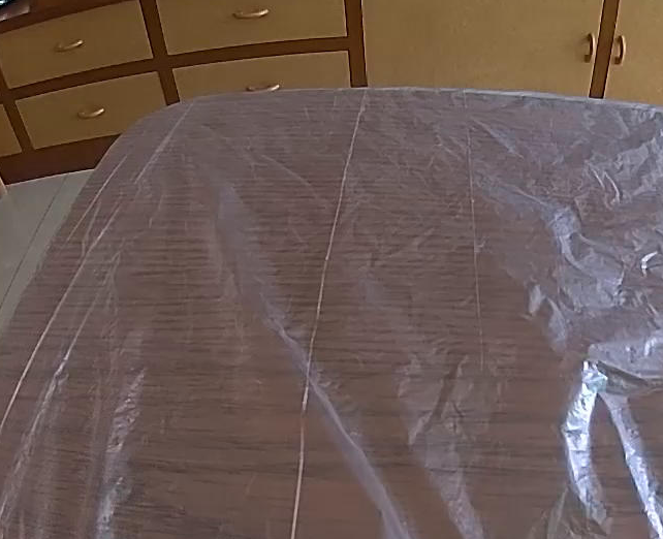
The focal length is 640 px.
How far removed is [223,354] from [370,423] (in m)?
0.04

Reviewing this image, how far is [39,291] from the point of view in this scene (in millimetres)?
167

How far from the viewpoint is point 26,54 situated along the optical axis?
1.41m

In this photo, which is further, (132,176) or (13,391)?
(132,176)

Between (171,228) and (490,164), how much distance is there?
0.311 ft

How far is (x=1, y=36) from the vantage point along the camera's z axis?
1.38 m

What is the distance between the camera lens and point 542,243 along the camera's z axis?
0.527ft

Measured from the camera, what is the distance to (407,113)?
0.694 feet

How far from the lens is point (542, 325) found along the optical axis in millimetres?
141

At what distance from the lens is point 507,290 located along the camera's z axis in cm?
14.9

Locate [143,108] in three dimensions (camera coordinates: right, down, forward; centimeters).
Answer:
(-47.7, -41.4, 152.6)

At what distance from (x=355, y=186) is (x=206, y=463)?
93 mm

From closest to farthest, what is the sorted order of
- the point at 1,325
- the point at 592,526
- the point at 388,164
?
1. the point at 592,526
2. the point at 388,164
3. the point at 1,325

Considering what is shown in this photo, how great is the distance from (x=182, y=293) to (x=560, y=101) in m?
0.15

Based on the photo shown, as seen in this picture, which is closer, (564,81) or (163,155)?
(163,155)

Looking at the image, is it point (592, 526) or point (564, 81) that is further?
point (564, 81)

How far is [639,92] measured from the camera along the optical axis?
4.547ft

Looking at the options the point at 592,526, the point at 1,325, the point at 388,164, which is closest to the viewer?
the point at 592,526

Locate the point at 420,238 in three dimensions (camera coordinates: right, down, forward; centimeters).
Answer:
(2.3, -0.8, 16.5)

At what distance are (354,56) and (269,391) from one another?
1377 mm

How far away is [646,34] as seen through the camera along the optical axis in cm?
127.7

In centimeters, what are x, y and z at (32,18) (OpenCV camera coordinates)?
(-73.6, -63.6, 135.0)

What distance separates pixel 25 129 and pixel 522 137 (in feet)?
5.48
